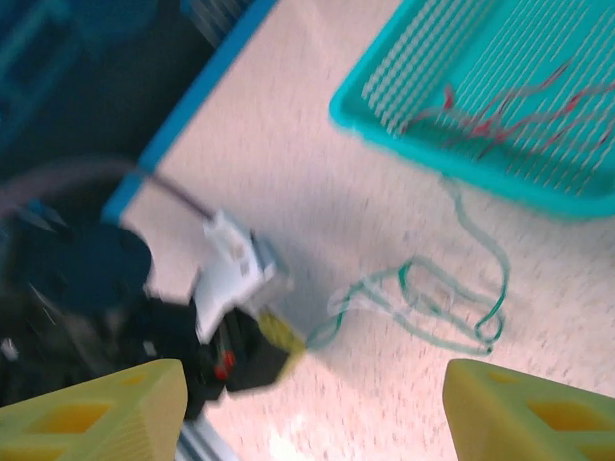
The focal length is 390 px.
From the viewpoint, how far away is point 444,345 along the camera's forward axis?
0.341 metres

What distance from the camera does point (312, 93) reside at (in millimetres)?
561

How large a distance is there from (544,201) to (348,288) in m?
0.207

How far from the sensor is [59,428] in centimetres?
7.0

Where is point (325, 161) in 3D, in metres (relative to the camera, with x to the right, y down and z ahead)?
(0.023, -0.088, 0.496)

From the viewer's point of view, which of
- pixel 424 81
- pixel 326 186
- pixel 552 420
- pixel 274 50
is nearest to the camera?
pixel 552 420

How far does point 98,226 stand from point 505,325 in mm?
313

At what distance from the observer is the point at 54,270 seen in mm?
185

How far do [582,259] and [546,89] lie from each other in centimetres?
18.3

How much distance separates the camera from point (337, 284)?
0.415 m

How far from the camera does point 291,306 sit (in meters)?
0.430

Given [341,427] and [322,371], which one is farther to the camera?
[322,371]

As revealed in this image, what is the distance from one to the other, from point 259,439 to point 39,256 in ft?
0.951

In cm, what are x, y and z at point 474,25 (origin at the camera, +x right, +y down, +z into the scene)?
(19.2, -23.6, 44.7)

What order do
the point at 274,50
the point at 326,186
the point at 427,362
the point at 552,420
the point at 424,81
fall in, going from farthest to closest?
the point at 274,50 → the point at 326,186 → the point at 424,81 → the point at 427,362 → the point at 552,420

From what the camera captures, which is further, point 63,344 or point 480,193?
point 480,193

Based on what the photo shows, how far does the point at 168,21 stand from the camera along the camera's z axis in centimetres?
67.7

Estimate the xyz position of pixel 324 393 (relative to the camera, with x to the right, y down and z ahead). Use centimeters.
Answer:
(1.7, 15.7, 37.3)

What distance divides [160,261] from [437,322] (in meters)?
0.394

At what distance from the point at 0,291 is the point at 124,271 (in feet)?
0.168

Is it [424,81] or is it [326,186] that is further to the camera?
[326,186]

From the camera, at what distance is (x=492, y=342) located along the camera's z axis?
32.4cm

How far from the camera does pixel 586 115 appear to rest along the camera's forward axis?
1.191ft
